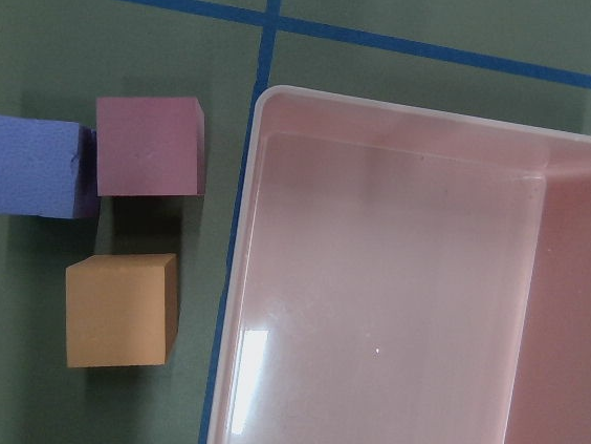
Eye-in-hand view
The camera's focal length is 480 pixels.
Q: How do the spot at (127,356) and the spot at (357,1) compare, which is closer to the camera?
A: The spot at (127,356).
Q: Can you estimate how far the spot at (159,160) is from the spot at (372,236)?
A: Approximately 16.7 cm.
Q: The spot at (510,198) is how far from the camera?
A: Approximately 37.8 cm.
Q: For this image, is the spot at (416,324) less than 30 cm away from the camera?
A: No.
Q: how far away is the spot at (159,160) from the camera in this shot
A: Approximately 29.3 cm.
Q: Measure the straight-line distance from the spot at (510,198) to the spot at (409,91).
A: Approximately 11.4 cm.
